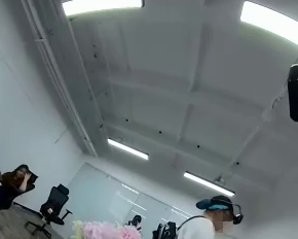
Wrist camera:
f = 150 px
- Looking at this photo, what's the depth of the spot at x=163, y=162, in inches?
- Maybe 196.0in.
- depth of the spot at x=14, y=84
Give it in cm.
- About 252.4cm.
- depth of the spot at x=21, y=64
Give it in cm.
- Roughly 255.4cm from the viewpoint.
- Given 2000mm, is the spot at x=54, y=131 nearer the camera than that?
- no
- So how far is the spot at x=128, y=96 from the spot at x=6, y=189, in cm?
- That's roughly 326.5cm.
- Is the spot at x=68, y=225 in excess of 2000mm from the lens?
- yes
